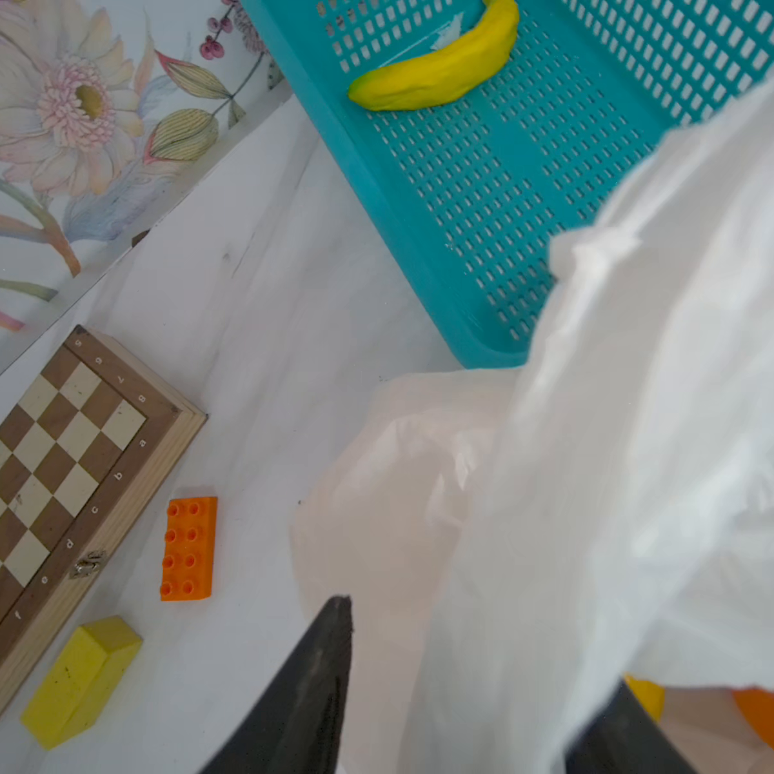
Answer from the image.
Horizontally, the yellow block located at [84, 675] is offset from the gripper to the left.
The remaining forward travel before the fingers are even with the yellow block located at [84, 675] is 4.2 inches.
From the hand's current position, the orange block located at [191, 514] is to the left.
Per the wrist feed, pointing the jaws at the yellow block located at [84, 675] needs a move down.
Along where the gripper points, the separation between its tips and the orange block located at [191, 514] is 6.8 inches.
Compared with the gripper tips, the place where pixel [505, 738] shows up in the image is lower.
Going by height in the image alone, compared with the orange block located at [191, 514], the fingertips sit lower.
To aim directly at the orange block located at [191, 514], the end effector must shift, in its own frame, down.
